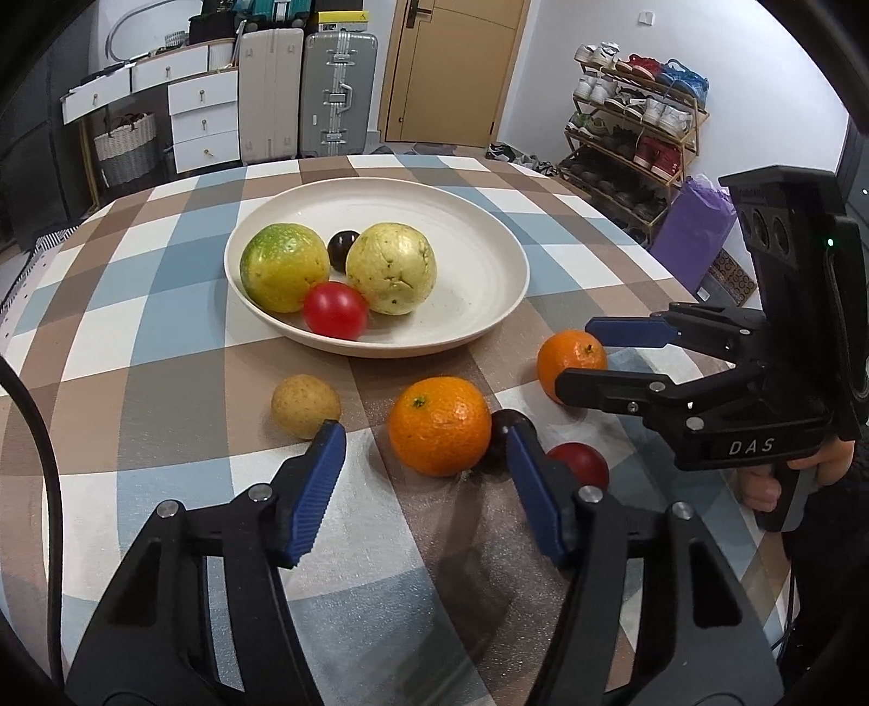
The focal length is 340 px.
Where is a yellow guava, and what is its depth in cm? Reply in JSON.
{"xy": [391, 269], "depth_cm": 18.0}
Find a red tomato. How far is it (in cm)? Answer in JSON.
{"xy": [336, 309], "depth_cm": 17.4}
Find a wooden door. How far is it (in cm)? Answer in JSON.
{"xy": [451, 70], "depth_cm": 190.4}
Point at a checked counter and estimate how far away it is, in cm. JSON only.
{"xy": [162, 348], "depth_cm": 17.1}
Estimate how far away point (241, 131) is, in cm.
130.6
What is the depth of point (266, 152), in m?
1.470
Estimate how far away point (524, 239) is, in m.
0.337
